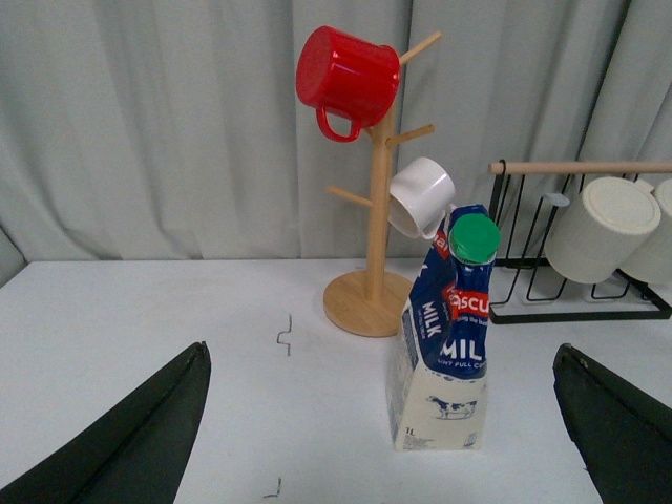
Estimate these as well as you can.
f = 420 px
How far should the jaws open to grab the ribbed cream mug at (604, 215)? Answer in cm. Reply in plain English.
Somewhere near 7.6 centimeters.
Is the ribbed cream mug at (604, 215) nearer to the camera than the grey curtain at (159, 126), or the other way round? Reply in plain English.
The ribbed cream mug, I think.
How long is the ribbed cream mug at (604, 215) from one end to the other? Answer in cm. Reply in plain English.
It measures roughly 11.6 centimeters.
